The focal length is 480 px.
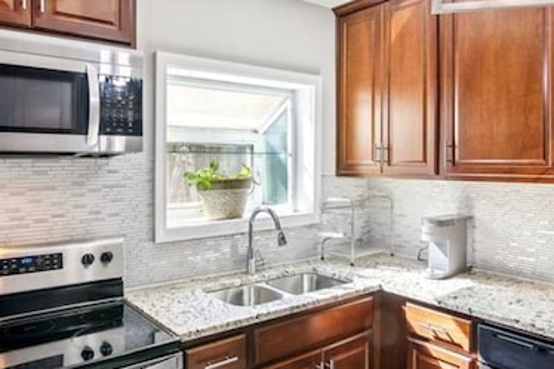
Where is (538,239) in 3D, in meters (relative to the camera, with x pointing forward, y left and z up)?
(2.38, -1.31, -0.27)

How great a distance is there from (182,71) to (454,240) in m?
1.65

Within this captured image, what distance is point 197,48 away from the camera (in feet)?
7.92

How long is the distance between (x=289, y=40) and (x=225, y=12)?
0.46 m

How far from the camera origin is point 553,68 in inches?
78.5

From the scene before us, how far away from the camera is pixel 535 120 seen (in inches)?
81.4

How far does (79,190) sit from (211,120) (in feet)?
2.84

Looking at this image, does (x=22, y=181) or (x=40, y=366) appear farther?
(x=22, y=181)

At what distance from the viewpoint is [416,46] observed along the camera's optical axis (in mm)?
2521

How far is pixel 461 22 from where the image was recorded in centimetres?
229

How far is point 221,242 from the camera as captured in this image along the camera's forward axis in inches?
101

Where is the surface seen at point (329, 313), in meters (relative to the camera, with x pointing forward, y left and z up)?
(2.20, -0.24, -0.58)

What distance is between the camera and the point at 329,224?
9.98 feet

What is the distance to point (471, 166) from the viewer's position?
2.31 m

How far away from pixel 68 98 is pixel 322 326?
1.42m

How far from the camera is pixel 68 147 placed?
174cm

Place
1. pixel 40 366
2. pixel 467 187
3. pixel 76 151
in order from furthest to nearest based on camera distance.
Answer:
pixel 467 187 → pixel 76 151 → pixel 40 366

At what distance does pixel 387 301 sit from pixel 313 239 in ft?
2.35

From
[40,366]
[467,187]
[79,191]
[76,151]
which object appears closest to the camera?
[40,366]

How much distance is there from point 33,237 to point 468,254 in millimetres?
2175

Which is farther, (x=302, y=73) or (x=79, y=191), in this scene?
(x=302, y=73)

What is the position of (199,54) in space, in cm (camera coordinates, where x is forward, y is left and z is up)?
(242, 40, 67)
